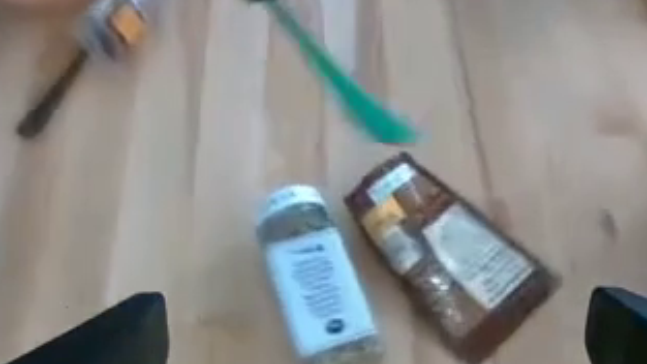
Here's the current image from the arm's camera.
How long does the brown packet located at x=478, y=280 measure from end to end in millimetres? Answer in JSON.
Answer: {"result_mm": 121}
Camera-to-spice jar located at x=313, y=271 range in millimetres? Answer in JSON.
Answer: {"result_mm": 354}
